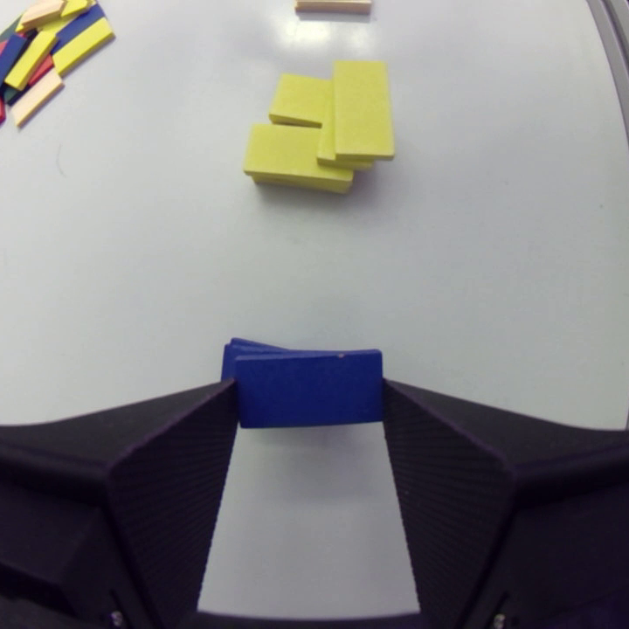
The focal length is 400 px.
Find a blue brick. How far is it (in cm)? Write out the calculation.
Pixel: (307, 386)
Edge pixels: (307, 352), (310, 426)
Size in pixels = sqrt((310 - 307)**2 + (426 - 352)**2) = 74 px
True size ~ 2.8 cm
Distance from the camera = focal length * true size / size in pixels = 400 * 2.8 / 74 = 15.1 cm
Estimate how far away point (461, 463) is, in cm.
6.8
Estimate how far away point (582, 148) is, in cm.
16.1
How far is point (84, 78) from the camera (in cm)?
18.3
